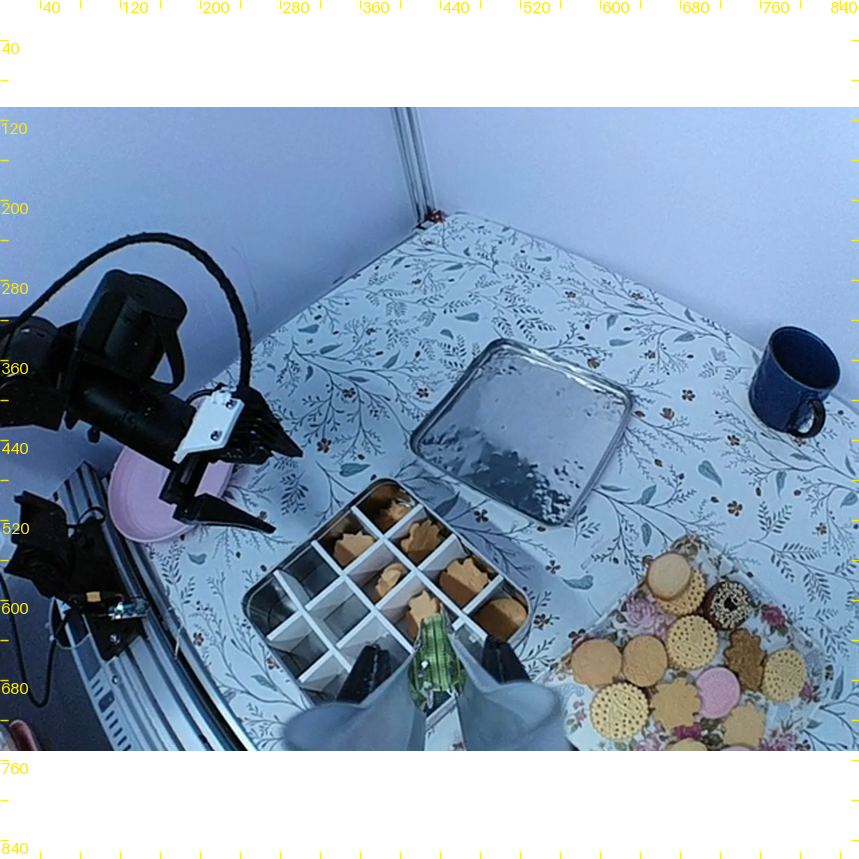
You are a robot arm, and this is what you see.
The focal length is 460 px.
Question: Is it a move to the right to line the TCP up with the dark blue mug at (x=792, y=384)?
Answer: Yes.

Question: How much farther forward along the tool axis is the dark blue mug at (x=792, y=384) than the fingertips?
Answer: 271 mm.

